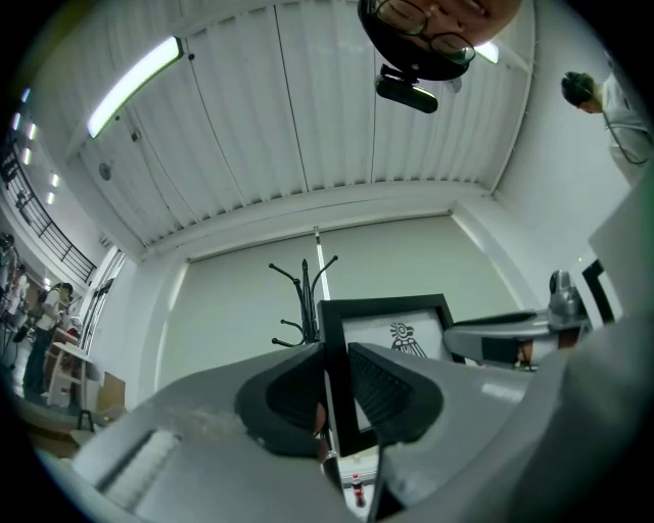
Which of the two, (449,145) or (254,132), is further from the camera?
(449,145)

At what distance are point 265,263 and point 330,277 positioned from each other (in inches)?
26.83

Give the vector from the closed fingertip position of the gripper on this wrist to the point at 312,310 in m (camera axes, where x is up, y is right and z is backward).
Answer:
(-0.131, -0.073, -0.468)

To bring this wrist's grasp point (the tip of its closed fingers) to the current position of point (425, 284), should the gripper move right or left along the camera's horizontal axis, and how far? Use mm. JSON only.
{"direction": "right", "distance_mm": 778}

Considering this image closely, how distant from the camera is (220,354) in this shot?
94.5 cm

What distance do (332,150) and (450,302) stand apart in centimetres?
168.1

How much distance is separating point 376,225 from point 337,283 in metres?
0.82

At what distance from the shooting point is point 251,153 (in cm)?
116.3

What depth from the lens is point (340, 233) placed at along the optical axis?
157.9 centimetres

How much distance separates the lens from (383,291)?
1.14 meters

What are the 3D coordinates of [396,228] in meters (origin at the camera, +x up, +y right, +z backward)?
(0.366, 0.727, -1.543)

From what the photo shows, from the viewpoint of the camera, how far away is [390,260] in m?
1.30

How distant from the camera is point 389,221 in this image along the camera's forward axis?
1618 mm

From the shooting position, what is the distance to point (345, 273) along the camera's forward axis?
127.8cm

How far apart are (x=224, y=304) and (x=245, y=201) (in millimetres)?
1124

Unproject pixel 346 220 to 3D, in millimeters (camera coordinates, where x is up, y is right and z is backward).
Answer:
(447, 190, -1576)

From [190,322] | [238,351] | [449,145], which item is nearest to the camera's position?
[238,351]

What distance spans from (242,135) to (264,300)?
4.815 ft

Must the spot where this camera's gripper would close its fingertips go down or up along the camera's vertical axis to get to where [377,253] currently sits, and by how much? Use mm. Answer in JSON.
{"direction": "up", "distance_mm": 133}

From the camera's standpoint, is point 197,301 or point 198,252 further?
point 198,252

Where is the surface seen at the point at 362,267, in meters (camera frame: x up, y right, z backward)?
(-0.040, 0.285, -1.296)

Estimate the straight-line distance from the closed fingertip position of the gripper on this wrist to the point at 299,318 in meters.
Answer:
1.07

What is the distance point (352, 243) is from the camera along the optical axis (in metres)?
1.48

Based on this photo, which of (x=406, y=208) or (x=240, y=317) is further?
(x=406, y=208)

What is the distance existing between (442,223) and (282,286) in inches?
73.87

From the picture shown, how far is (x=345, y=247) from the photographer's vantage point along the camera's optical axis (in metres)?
1.45

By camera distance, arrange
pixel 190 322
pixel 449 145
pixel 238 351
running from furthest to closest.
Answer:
pixel 449 145, pixel 190 322, pixel 238 351
